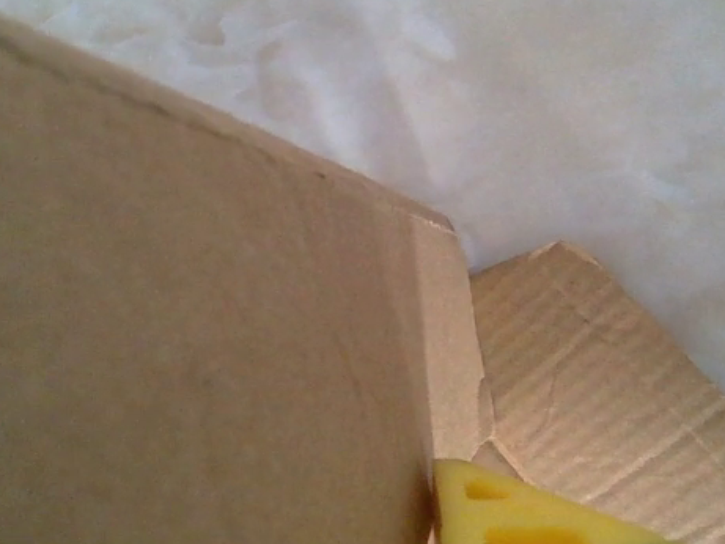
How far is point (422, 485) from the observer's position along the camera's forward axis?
90 millimetres

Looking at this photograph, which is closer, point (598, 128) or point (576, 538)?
point (576, 538)

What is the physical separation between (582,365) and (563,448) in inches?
0.79

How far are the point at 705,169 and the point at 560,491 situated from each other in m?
0.08

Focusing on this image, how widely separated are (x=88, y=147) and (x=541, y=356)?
0.384 feet

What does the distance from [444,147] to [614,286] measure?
0.05m

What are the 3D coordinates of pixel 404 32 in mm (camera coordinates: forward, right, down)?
(159, 11, -63)

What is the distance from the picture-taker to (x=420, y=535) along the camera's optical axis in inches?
3.32

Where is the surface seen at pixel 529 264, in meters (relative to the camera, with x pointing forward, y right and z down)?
(0.145, 0.040, -0.002)

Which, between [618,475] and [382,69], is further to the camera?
[382,69]

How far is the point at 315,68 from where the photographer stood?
169 millimetres

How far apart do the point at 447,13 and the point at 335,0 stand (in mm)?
32

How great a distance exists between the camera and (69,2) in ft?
0.67

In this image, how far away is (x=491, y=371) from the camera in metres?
0.15

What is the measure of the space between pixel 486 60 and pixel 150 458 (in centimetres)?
13.1

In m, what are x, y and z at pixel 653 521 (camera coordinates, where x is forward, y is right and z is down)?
(0.134, 0.065, 0.056)

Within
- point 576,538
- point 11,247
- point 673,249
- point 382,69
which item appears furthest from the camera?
point 382,69

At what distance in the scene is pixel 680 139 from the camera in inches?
5.23

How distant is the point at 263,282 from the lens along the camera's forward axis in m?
0.07

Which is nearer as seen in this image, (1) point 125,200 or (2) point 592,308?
(1) point 125,200

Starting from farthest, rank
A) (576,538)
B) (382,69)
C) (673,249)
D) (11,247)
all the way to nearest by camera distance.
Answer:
(382,69) → (673,249) → (576,538) → (11,247)

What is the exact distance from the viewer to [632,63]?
13.7 centimetres

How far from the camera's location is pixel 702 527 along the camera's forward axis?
0.426 ft
